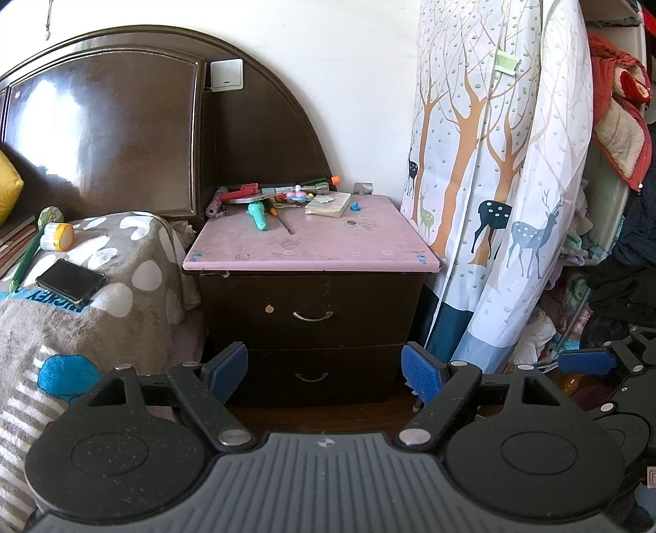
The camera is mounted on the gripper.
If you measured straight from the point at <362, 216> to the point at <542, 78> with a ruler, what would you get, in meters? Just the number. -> 0.506
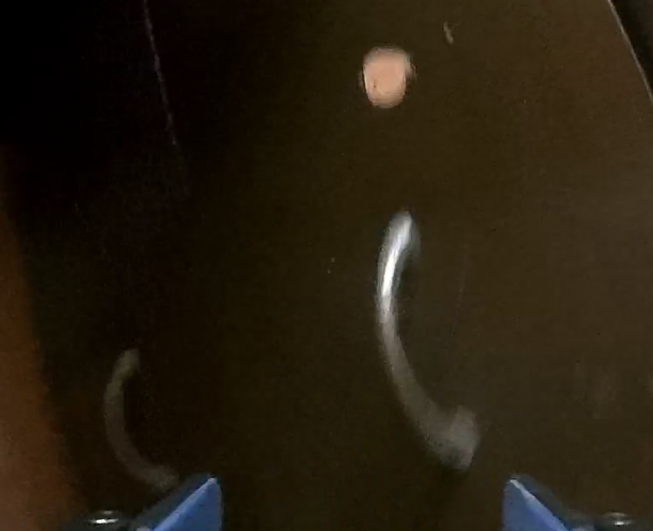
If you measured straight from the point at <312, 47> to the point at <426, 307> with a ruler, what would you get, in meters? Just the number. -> 0.149
